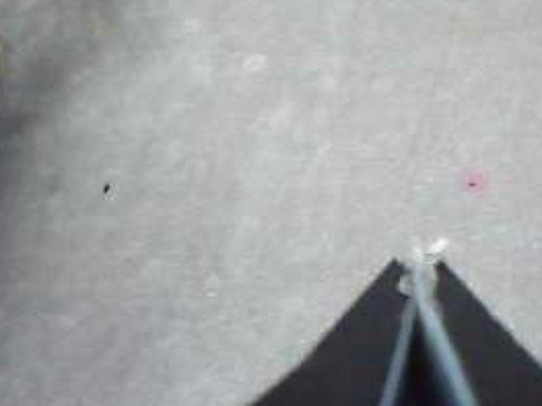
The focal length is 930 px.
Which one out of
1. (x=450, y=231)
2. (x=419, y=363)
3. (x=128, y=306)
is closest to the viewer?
(x=419, y=363)

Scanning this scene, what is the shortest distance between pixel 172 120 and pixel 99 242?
6.3 centimetres

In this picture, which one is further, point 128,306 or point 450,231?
point 128,306

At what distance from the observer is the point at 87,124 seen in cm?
44.3

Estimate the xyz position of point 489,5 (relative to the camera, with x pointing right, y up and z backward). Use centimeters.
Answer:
(9.9, 9.0, -41.1)

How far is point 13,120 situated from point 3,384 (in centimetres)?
12.9

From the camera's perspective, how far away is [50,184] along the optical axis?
43.1 centimetres

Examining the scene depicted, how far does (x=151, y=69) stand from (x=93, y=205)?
0.074m

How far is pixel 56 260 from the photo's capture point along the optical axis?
1.342ft

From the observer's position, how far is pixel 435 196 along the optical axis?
37.0 cm

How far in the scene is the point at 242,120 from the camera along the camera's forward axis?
41.9cm

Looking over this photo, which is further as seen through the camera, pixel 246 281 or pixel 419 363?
pixel 246 281

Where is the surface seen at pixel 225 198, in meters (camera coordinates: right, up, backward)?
(-0.019, 0.002, -0.400)

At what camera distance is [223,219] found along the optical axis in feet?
1.297

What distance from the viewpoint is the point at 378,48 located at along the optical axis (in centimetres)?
41.7

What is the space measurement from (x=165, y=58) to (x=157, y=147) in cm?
5.1

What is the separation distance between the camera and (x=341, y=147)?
39.6 cm

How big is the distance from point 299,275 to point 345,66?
0.102 m

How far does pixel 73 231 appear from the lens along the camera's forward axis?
41.4 centimetres

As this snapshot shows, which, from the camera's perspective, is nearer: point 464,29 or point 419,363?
point 419,363

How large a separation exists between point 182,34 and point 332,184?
4.80 inches

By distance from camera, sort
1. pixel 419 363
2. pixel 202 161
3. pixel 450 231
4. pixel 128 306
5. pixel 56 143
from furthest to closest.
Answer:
pixel 56 143, pixel 202 161, pixel 128 306, pixel 450 231, pixel 419 363

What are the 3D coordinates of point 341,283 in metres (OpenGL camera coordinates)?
(0.027, -0.031, -0.364)
